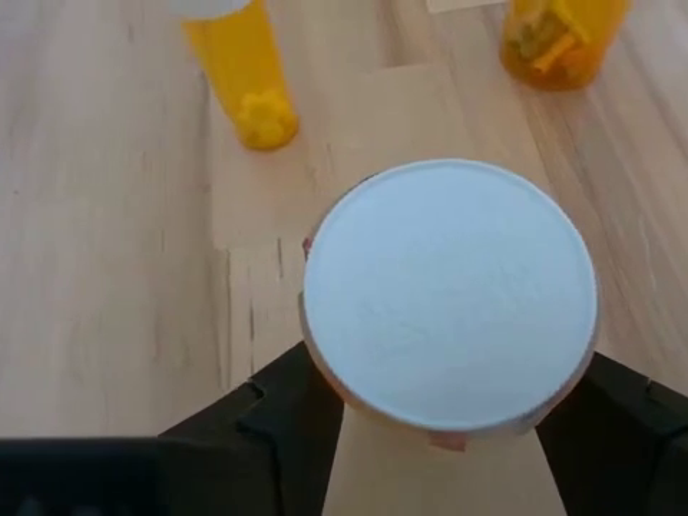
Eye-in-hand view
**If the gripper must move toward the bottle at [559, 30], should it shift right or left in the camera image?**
right

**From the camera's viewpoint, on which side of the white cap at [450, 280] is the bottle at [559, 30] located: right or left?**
right

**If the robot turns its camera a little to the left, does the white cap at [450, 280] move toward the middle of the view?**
no

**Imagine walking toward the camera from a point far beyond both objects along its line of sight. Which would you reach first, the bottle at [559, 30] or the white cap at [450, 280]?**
the bottle

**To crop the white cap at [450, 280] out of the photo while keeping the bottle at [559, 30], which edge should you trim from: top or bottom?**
bottom

